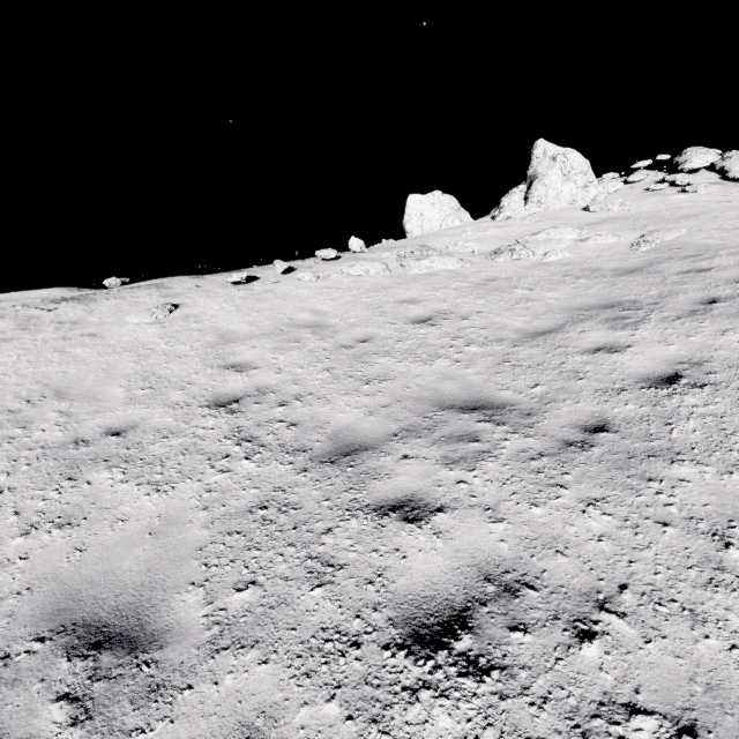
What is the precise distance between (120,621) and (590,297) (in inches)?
341

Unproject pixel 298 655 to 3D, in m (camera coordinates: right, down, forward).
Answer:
(-0.45, 1.81, 2.34)

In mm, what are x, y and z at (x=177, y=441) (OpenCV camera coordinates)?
(-2447, 919, 4703)

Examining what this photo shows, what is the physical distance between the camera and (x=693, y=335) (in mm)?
5289

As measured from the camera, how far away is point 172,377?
6.20 metres

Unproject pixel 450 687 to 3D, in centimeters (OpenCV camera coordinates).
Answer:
(46, 178, 207)

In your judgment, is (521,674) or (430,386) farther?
(430,386)

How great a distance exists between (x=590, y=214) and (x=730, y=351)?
32.8 ft

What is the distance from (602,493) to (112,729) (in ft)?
12.2

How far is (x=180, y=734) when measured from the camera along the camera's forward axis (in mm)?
2021

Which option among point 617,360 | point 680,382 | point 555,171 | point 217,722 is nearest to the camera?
point 217,722

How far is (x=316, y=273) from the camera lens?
1141 centimetres

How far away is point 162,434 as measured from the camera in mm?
4824

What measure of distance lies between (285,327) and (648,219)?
442 inches

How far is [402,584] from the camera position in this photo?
268 centimetres

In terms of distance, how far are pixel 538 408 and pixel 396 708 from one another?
136 inches

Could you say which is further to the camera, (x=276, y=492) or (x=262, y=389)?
(x=262, y=389)

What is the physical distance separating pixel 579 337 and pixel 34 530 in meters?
7.34

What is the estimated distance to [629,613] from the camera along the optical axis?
7.47ft

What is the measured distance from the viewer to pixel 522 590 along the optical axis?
2.50 metres

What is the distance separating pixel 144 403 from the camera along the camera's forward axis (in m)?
5.49

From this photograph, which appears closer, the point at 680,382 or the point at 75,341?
the point at 680,382

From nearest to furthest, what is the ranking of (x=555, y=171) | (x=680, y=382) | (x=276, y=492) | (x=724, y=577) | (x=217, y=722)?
(x=217, y=722) < (x=724, y=577) < (x=276, y=492) < (x=680, y=382) < (x=555, y=171)
